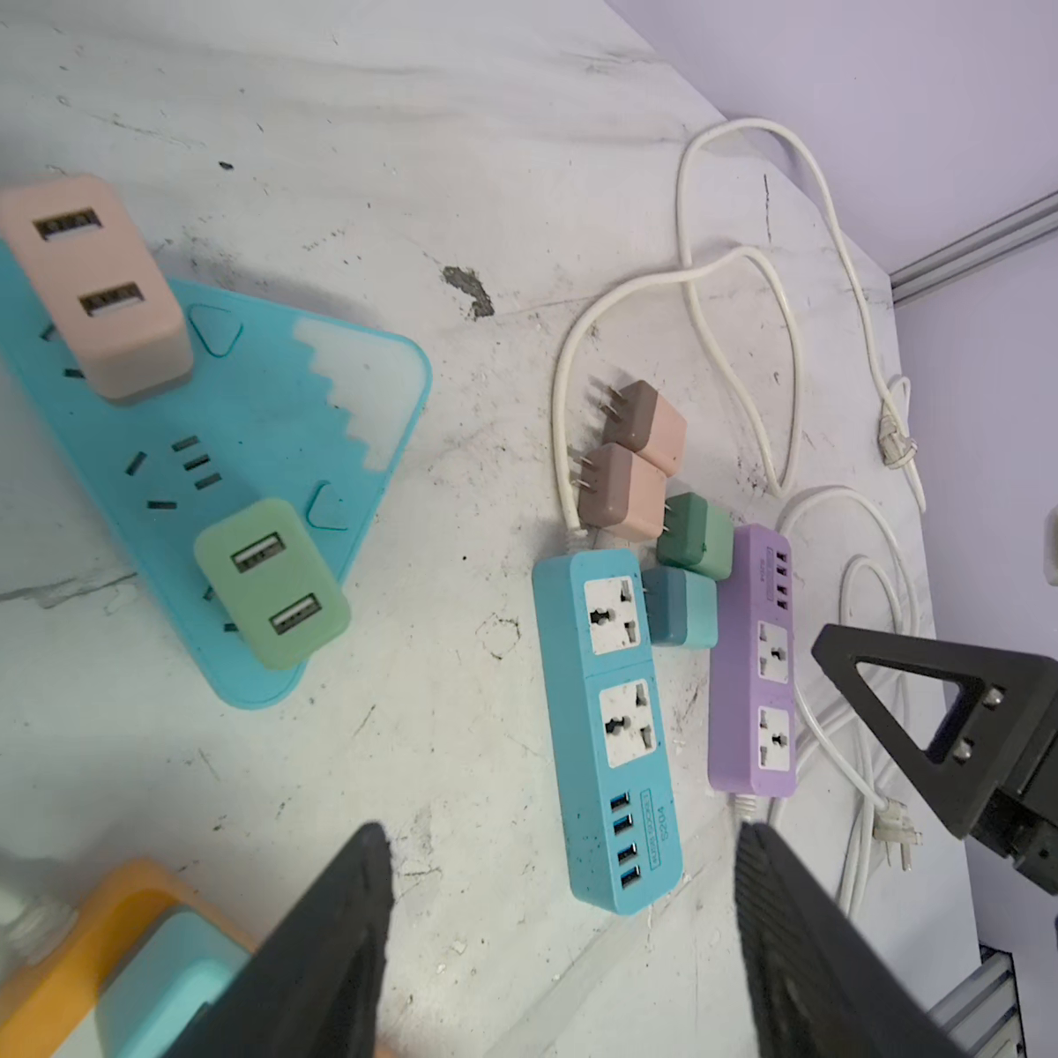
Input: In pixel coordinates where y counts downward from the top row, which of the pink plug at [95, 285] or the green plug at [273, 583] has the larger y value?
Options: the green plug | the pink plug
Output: the green plug
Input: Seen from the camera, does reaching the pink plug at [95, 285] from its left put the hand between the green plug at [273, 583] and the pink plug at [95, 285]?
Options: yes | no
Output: no
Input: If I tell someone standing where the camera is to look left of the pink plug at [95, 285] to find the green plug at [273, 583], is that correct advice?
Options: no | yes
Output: no
